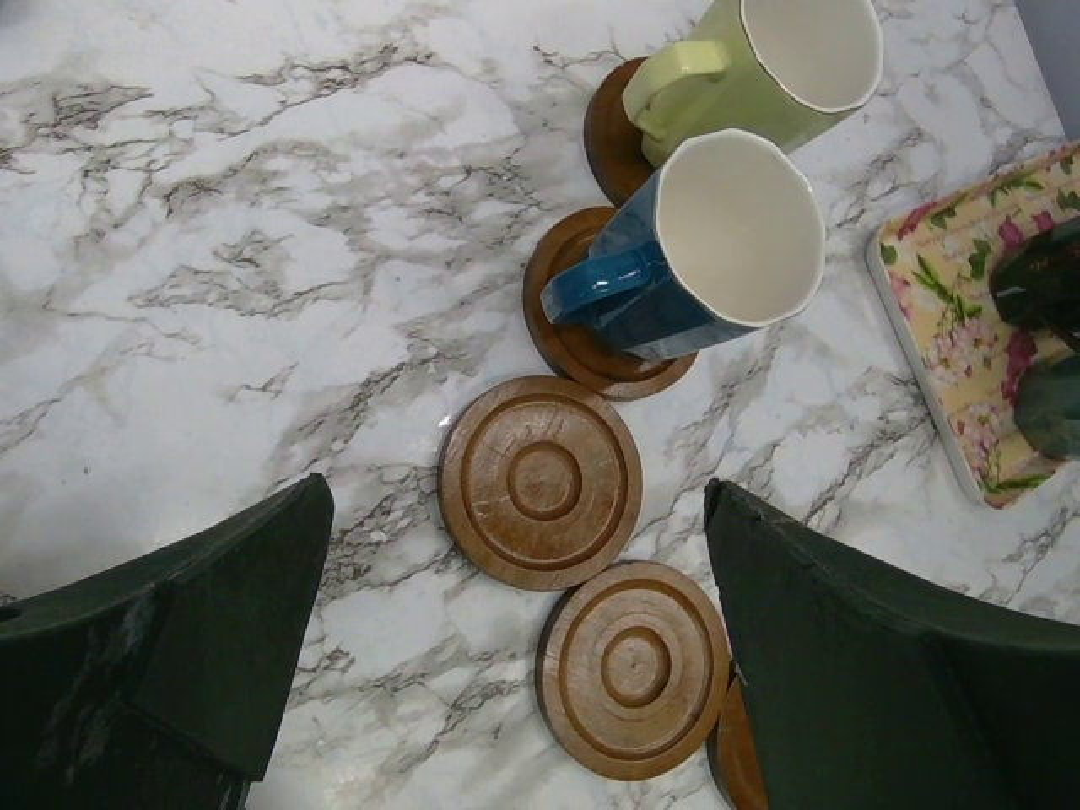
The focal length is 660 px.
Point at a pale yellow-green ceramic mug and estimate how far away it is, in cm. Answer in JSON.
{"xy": [773, 68], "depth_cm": 30.9}
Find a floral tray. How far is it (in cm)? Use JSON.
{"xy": [932, 257], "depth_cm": 47.3}
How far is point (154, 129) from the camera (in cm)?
30.5
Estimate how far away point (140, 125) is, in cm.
30.3
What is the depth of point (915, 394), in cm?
45.4
